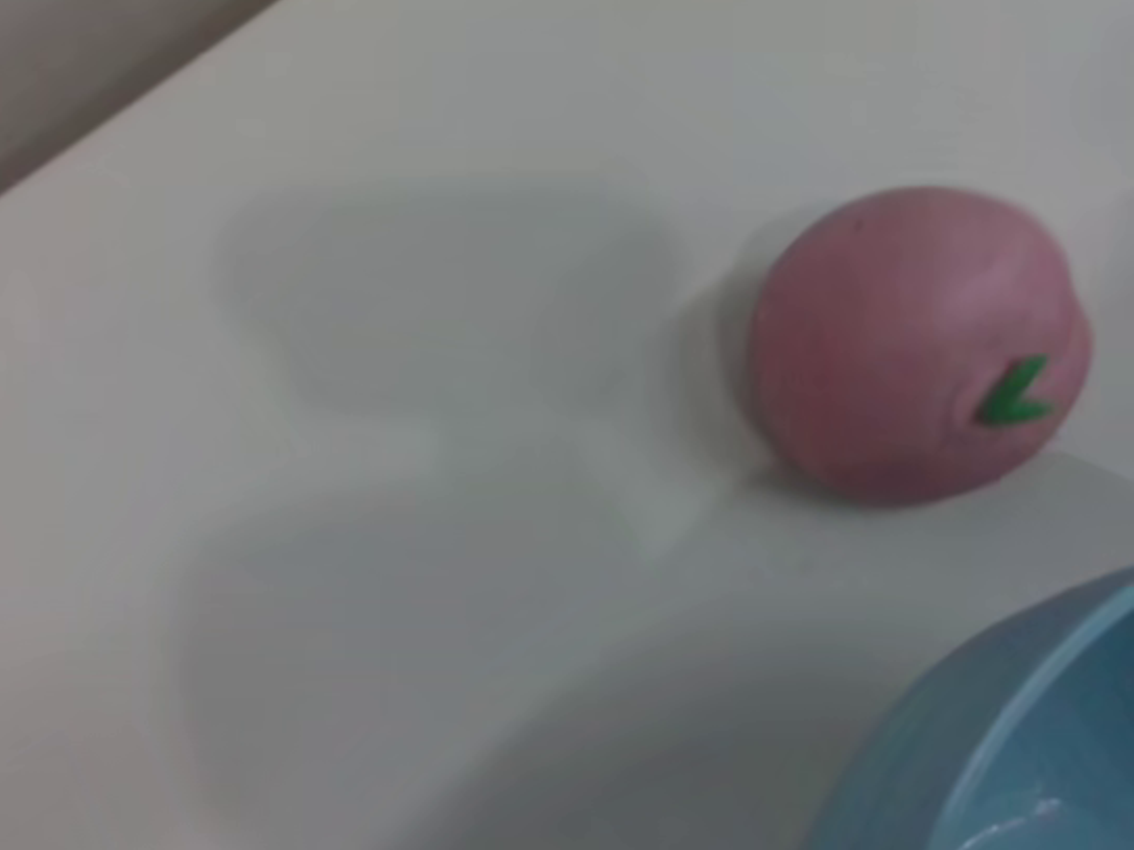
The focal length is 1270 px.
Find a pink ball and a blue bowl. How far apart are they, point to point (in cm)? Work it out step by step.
Pink ball: at (922, 335), depth ≈ 23.4 cm
Blue bowl: at (1005, 836), depth ≈ 23.8 cm
Gap across the image ≈ 9.4 cm
Depth gap = 23.8 - 23.4 = 0.4 cm
Total distance = √(gap across the image² + depth gap²) = √(9.4² + 0.4²) = 9.4 cm
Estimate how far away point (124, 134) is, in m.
0.31
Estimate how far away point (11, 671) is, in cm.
27.7
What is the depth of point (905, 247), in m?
0.24
